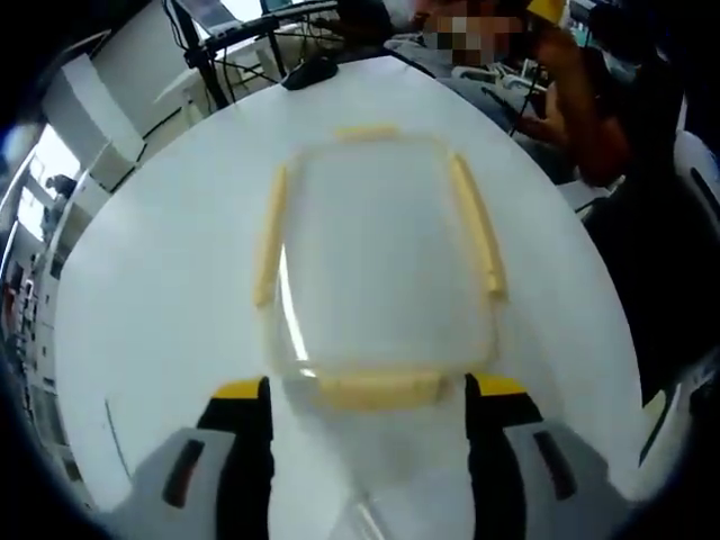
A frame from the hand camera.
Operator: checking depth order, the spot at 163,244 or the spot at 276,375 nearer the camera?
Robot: The spot at 276,375.
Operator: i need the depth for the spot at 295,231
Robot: 16.8 centimeters.
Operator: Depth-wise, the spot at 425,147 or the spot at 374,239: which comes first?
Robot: The spot at 374,239.
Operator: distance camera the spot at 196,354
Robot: 13.8 centimeters.
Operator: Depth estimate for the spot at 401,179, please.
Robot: 17.7 centimeters.
